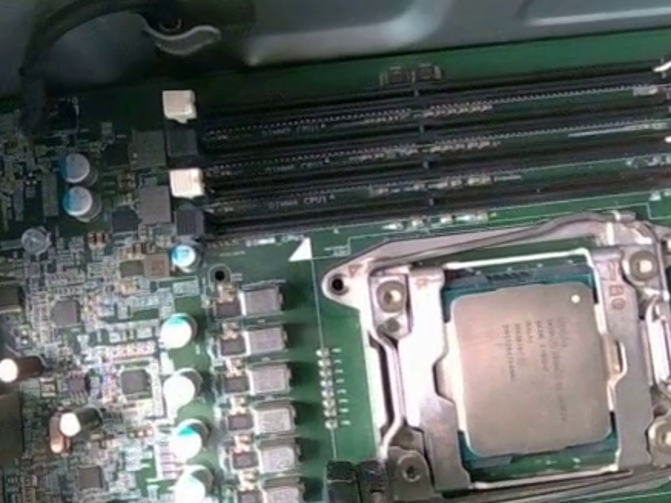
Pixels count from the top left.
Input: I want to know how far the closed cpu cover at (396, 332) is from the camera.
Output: Looks like 16.4 centimetres.
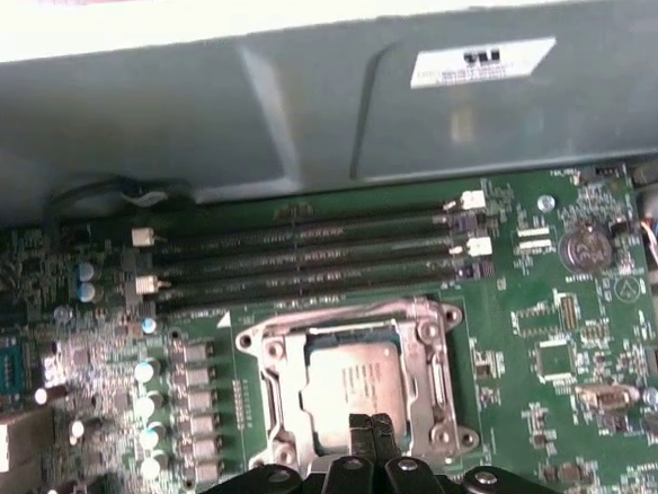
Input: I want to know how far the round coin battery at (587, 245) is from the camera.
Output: Looks like 20.0 centimetres.
